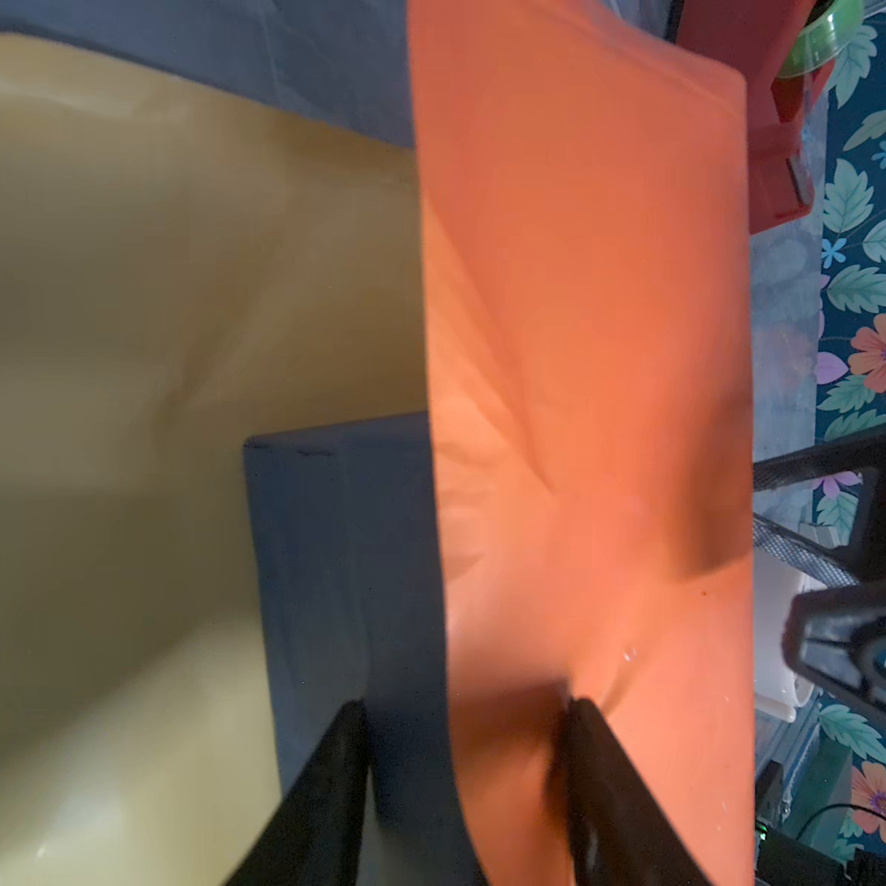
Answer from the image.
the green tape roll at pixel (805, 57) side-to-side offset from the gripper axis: Right by 17 cm
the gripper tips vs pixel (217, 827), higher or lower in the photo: Higher
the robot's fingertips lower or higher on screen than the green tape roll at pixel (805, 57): Lower
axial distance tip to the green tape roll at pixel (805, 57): 23 cm
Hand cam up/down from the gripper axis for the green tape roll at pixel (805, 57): Up
